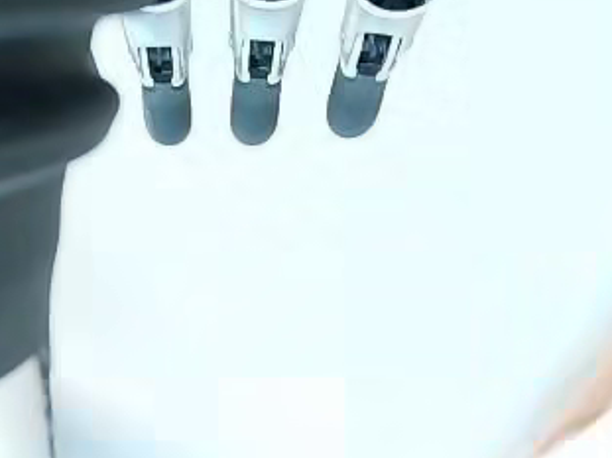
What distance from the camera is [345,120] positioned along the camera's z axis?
0.19 m

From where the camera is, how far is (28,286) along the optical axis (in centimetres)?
7.0

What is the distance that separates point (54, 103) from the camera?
2.42 inches

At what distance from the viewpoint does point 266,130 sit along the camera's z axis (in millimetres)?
200

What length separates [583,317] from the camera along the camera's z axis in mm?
673

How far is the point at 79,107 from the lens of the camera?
6.4 centimetres
